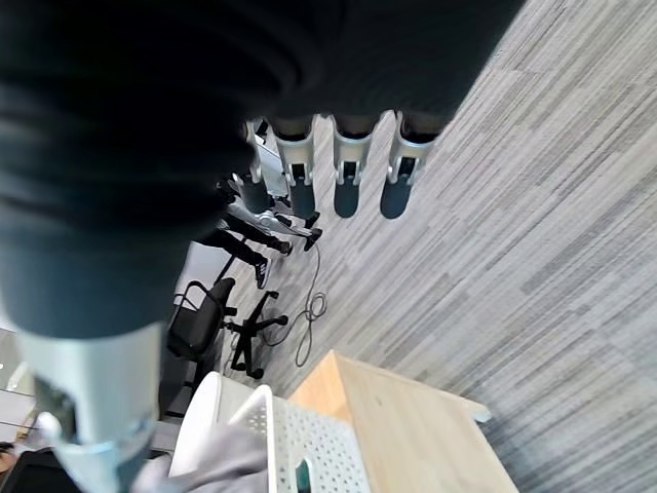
What is the distance between the camera and point <33, 342>? [cm] Format: JSON -> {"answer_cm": 7.3}
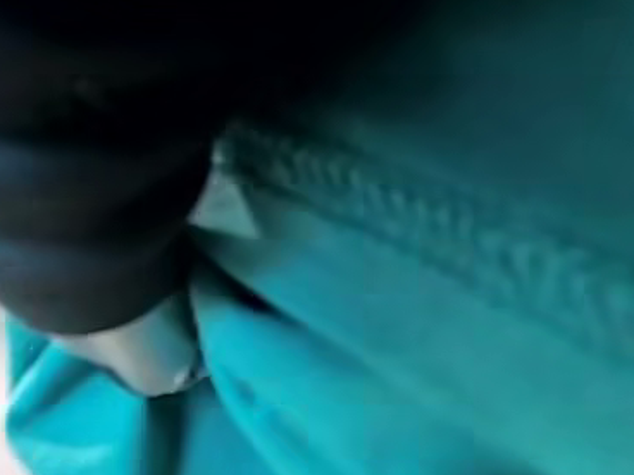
What is the distance between the camera and point <374, 210>? [cm] Format: JSON -> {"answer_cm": 7.0}
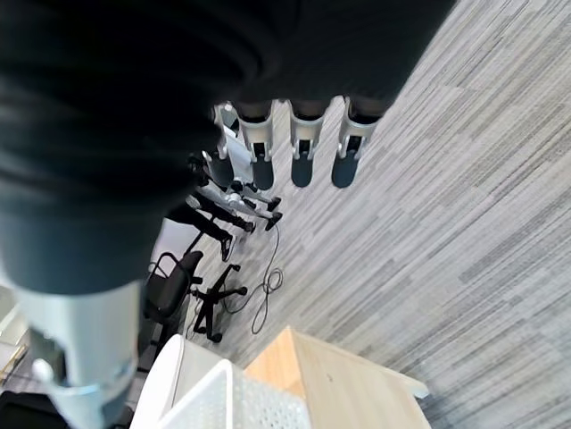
What is the distance between the camera and point <99, 266>? [cm] Format: JSON -> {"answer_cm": 6.3}
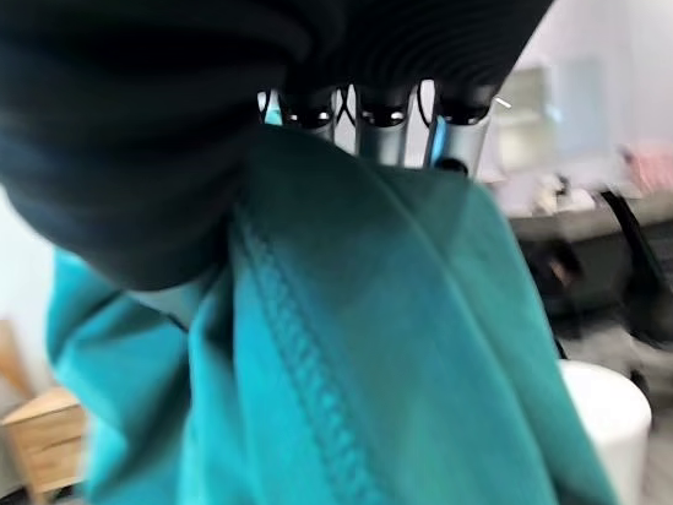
What is the distance between the camera and point <375, 427>? [cm] Format: JSON -> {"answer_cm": 6.3}
